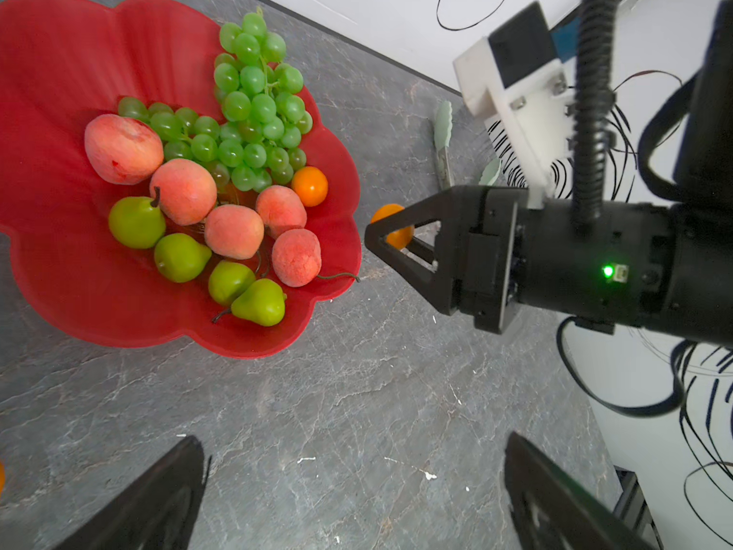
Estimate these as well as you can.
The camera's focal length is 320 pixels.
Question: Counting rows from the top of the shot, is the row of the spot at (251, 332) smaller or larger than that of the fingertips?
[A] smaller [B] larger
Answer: A

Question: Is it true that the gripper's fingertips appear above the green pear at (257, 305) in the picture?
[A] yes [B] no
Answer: B

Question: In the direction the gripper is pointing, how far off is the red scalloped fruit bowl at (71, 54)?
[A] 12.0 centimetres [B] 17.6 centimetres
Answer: B

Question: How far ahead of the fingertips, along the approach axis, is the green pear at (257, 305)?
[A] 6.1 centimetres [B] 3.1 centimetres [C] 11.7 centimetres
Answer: C

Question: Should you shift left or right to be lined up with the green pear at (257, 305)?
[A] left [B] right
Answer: A

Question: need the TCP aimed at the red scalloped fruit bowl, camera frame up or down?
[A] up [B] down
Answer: A

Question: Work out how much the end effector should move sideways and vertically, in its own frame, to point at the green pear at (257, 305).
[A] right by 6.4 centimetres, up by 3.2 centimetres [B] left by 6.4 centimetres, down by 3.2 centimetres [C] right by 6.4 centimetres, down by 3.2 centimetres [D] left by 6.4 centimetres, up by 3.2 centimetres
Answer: B

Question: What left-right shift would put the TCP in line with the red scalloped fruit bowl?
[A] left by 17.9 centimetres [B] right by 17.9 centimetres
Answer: A

